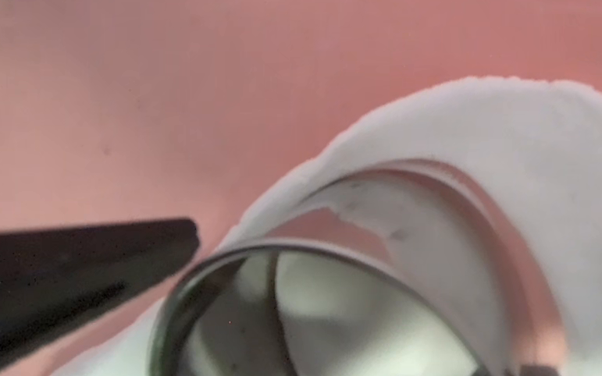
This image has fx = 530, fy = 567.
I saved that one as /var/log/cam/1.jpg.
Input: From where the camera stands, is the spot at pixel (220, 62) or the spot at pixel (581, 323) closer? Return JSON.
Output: {"value": "spot at pixel (581, 323)"}
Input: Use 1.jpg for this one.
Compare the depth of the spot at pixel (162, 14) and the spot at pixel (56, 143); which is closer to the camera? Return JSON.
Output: {"value": "spot at pixel (162, 14)"}
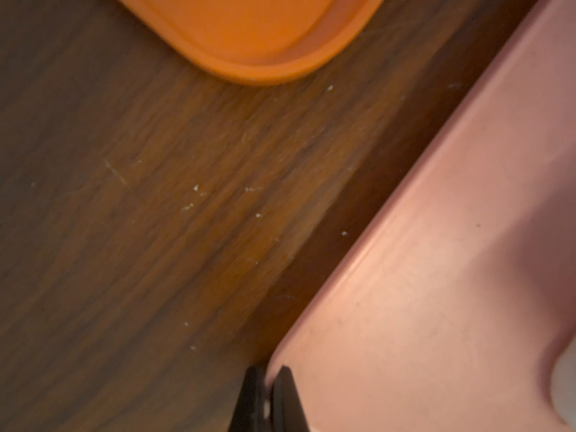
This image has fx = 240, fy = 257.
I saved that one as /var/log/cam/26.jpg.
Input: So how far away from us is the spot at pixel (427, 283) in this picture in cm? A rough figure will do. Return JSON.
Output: {"value_cm": 9}
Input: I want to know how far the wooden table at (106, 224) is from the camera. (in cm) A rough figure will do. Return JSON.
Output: {"value_cm": 7}
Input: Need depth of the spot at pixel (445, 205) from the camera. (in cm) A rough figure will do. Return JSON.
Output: {"value_cm": 9}
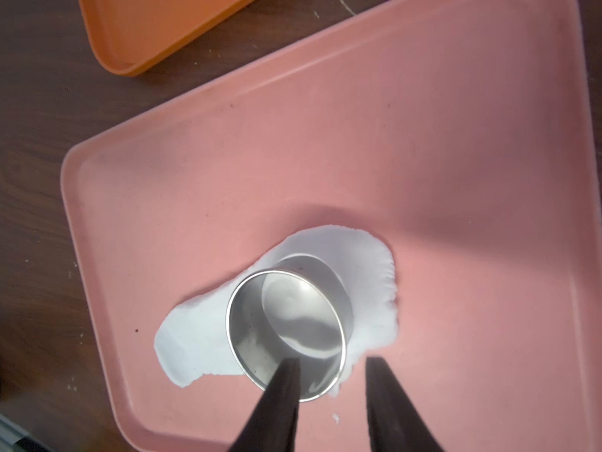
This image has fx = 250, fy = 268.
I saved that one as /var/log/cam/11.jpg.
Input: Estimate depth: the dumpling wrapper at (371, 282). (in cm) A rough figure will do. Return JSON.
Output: {"value_cm": 16}
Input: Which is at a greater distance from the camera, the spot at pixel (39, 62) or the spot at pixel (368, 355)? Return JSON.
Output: {"value": "spot at pixel (39, 62)"}
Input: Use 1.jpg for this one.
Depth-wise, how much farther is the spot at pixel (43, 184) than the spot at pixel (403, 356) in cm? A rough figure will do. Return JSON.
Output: {"value_cm": 5}
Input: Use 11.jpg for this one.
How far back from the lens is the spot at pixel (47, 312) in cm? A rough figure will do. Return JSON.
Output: {"value_cm": 30}
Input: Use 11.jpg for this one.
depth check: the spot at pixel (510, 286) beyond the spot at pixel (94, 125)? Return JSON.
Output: {"value": false}
